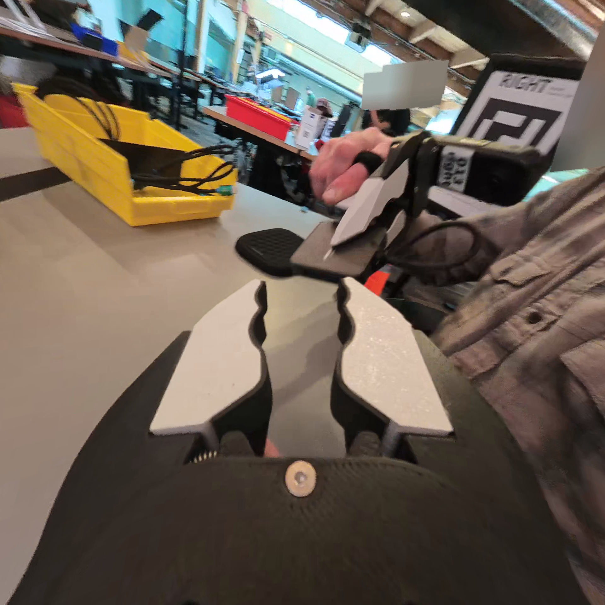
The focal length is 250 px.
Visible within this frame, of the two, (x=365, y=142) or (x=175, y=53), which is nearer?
(x=365, y=142)

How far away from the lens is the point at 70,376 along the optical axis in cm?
21.3

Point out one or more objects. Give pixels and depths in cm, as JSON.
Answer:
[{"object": "switch", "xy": [330, 262], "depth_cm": 18.5}, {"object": "table", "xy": [98, 294], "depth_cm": 28.5}, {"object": "yellow bin", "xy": [98, 157], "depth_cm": 35.9}]

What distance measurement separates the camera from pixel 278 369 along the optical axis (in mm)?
299

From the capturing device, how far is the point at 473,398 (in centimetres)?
6.8

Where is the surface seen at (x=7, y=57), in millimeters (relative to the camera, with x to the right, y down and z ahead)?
(-2612, -2163, 2244)

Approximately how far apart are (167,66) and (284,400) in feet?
16.429

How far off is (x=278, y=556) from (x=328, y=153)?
28.9 cm

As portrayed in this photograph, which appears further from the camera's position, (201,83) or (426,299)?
(201,83)

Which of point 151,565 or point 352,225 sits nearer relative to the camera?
point 151,565

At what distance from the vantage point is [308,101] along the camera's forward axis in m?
4.948

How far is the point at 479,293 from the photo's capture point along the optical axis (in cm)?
34.7

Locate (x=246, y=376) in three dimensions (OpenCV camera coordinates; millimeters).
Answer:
(-16, 22, 74)

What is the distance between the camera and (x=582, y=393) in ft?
0.661

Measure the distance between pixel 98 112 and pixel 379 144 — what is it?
58.0cm

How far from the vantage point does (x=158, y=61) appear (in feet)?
11.019

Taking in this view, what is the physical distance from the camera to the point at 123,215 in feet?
1.301

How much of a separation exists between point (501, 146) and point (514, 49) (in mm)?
4895
